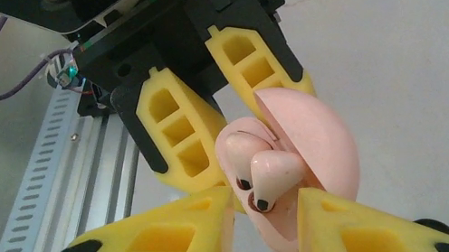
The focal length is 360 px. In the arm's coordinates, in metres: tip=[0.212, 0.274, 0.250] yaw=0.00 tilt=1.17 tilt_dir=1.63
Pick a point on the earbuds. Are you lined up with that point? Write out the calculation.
Earbuds: pixel (277, 177)
Going straight down, the gripper lands at: (271, 221)
Offset right in the picture ≈ 0.003 m
Offset up in the picture ≈ 0.007 m
Picture right, in the arm's axes = (cos(yaw), sin(yaw)) = (cos(0.00), sin(0.00)) = (1.000, 0.000)
Picture up, in the arm's axes = (-sin(yaw), cos(yaw)) = (0.000, 1.000)
Move = offset right * picture right + offset up * picture up = 0.003 * (1.000, 0.000) + 0.007 * (0.000, 1.000) = (0.003, 0.007) m
New position = tip + move = (0.212, 0.274) + (0.003, 0.007) = (0.215, 0.281) m
Distance to move = sqrt(0.003^2 + 0.007^2) = 0.008 m
Lined up (within 0.02 m)? 0.008 < 0.02, so yes
